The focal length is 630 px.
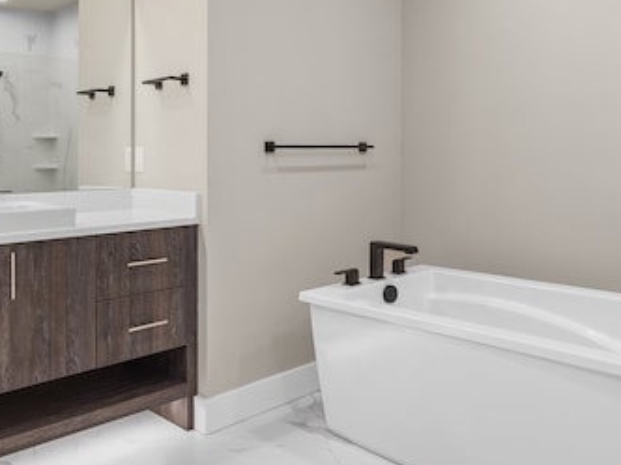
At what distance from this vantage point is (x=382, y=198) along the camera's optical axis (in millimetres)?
3540

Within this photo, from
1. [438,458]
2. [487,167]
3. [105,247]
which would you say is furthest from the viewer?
[487,167]

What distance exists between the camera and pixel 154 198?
3068mm

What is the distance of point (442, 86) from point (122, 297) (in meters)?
1.90

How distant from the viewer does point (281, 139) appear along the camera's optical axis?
3035 millimetres

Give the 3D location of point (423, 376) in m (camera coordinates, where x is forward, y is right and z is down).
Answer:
(2.20, 0.40, 0.51)

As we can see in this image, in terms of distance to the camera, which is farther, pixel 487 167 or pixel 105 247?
pixel 487 167

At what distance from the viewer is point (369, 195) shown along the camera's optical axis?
3.47 m

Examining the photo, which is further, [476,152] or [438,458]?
[476,152]

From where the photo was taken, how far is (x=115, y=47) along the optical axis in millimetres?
3164

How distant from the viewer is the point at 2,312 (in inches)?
93.8

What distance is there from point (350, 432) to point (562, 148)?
62.2 inches

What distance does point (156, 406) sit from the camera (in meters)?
2.85

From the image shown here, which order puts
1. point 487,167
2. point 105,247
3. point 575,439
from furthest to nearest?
point 487,167 > point 105,247 > point 575,439

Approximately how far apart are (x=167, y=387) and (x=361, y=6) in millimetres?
2111

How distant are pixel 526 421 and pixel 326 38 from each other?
211cm

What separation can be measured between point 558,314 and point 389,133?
4.83ft

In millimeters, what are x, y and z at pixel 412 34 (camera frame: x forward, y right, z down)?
(3496, 576, -1110)

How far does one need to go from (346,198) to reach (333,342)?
3.31ft

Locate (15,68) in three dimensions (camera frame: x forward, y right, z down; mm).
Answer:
(2984, -1235, -709)

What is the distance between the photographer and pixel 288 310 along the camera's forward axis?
315cm

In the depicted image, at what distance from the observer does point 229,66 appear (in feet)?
9.29
